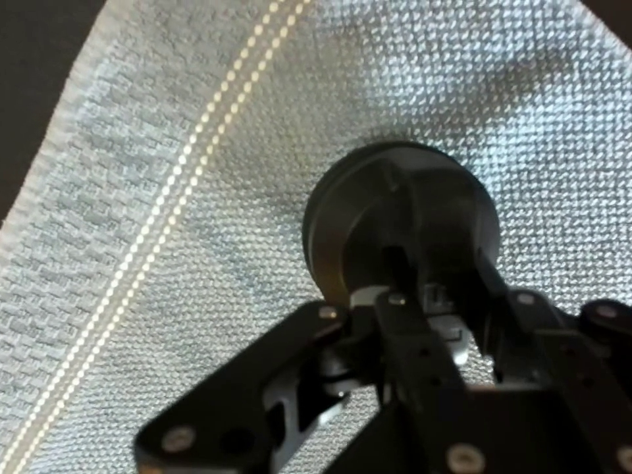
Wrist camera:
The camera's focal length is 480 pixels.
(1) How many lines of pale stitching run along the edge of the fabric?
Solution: There are two lines of stitching.
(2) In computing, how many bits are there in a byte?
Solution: Eight bits
(3) Compute the depth of the spot at pixel 54,415 in camera coordinates.
Solution: ~26.8 cm
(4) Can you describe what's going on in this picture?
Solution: A black mechanical gripper reaches in from the bottom of the view, over a pale grey woven cloth with stitching along one side. A shiny, round black object sits in the middle, right by the gripper's fingers. Dark background shows at the upper corners.
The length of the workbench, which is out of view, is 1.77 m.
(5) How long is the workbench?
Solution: The workbench is 1.77 m long.
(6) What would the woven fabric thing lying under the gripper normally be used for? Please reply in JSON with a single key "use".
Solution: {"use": "wiping, cleaning or drying surfaces"}
